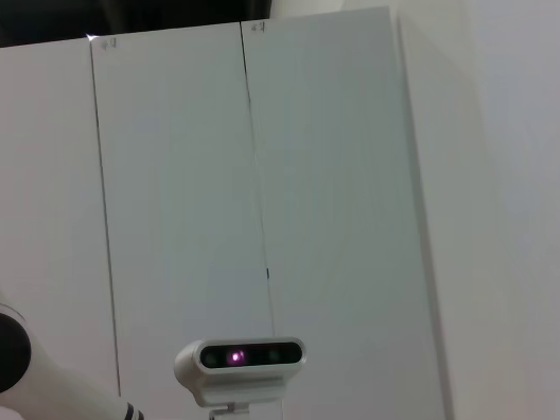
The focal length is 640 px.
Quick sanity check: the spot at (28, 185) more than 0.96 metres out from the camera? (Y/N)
Y
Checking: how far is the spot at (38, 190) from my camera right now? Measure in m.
1.438 metres
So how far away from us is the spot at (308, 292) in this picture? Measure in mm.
1392 millimetres
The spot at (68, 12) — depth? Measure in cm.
433.4 centimetres
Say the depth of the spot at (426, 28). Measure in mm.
1211 millimetres
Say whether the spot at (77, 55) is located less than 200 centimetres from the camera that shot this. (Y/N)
Y
